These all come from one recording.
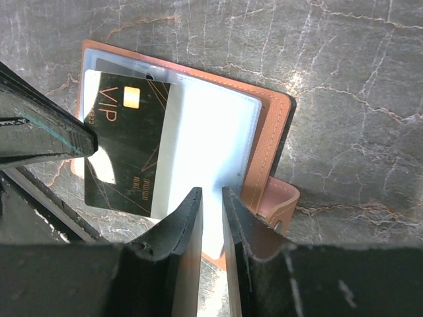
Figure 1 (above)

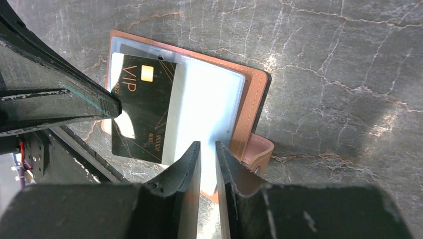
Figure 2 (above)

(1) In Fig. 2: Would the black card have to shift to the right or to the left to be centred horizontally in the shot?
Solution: right
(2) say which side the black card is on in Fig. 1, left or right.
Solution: left
